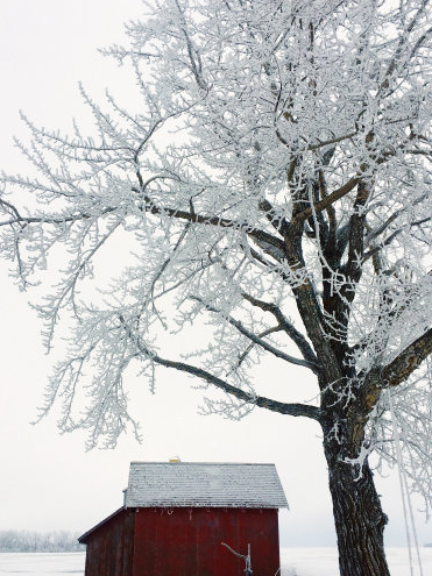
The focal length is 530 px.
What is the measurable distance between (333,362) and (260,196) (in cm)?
288

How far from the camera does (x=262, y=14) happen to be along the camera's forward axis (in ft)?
18.5

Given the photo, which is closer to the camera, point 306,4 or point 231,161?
point 306,4

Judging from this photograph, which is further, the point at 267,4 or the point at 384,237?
the point at 384,237

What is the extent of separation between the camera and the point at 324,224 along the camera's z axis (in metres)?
9.07

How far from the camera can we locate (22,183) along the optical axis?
21.9ft

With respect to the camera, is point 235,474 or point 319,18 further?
point 235,474

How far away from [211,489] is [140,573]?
11.0 ft

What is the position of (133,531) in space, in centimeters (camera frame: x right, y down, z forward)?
(-256, 753, 1635)

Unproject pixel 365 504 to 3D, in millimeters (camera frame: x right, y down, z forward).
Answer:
(2012, 2925, 7175)

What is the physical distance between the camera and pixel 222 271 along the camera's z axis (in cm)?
877

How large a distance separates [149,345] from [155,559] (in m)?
10.7

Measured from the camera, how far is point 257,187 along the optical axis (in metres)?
6.39

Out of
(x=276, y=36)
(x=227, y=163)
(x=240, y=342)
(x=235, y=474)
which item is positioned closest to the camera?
(x=276, y=36)

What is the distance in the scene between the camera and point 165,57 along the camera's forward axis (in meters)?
7.44

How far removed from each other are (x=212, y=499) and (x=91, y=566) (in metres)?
6.85

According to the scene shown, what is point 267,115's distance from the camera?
6.27m

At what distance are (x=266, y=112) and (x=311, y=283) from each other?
334cm

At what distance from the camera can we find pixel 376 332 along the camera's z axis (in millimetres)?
6541

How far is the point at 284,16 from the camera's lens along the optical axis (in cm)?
495

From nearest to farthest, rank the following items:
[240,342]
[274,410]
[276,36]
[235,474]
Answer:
[276,36]
[274,410]
[240,342]
[235,474]

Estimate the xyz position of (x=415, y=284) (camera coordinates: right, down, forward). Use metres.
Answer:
(2.10, -0.04, 5.64)

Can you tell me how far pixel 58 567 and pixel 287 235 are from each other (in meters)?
43.1
